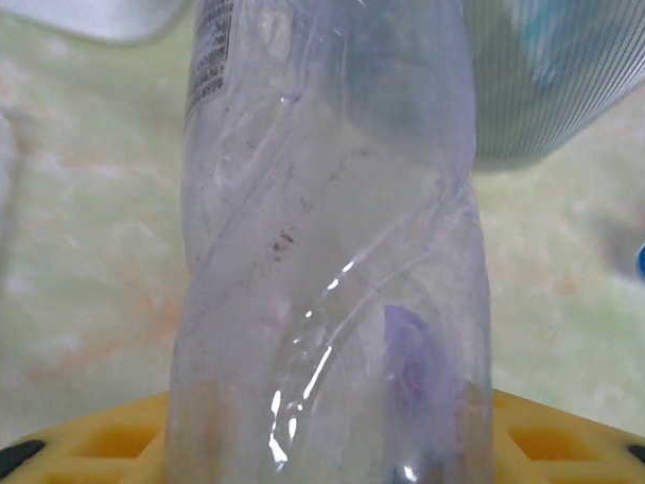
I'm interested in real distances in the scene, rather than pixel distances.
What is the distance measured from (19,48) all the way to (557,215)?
1.027ft

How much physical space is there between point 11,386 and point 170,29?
7.87 inches

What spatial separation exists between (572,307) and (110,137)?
0.257 m

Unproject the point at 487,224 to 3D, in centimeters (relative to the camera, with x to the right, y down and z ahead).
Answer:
(9.4, -1.0, 23.6)

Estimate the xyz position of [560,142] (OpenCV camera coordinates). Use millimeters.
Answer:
(143, -60, 248)

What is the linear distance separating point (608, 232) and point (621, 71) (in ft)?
0.357

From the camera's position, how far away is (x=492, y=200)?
245 millimetres

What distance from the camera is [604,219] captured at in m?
0.261

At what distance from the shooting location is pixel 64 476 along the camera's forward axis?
6.0cm

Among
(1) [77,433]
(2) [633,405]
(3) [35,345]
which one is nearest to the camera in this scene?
(1) [77,433]

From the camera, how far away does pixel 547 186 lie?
262mm

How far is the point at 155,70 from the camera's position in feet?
0.751

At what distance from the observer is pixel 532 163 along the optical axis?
0.260 meters

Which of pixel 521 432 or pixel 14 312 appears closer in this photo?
pixel 521 432

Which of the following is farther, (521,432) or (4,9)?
(4,9)

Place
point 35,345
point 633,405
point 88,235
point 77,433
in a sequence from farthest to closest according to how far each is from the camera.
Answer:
1. point 633,405
2. point 88,235
3. point 35,345
4. point 77,433

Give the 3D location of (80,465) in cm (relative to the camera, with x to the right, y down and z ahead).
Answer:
(-3.7, 3.4, 6.2)

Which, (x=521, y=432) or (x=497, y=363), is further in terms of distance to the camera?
(x=497, y=363)

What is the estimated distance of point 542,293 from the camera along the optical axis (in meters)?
0.224

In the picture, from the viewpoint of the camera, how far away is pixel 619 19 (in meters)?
0.157

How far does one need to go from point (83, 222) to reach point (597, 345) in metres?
0.262

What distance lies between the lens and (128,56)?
0.750ft

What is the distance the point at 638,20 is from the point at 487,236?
11.4 centimetres
